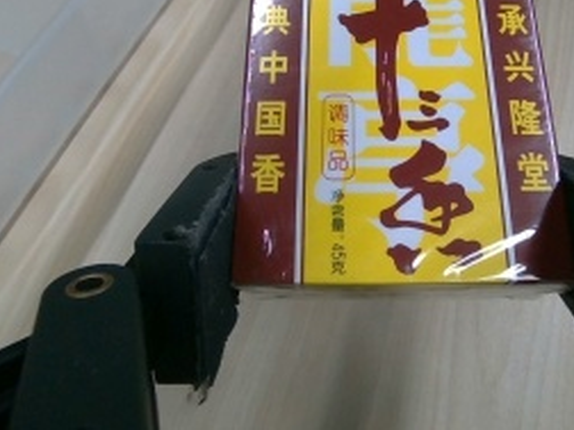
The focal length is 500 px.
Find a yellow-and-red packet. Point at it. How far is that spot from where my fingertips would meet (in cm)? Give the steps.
Where the fingertips would meet: pixel (395, 185), depth ~ 11.2 cm
Yellow-and-red packet: pixel (399, 164), depth ~ 7.9 cm
Forward = object depth - fingertip depth = 7.9 - 11.2 = -3.3 cm
Right of the fingertips ~ -0.3 cm
Down from the fingertips ~ -0.5 cm
Straight-line distance = sqrt(forward**2 + right**2 + down**2) = sqrt((-3.3)**2 + (-0.3)**2 + (-0.5)**2) = 3.4 cm
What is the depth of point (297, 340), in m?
0.16
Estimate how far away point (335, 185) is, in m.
0.08
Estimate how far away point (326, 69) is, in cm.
8.6
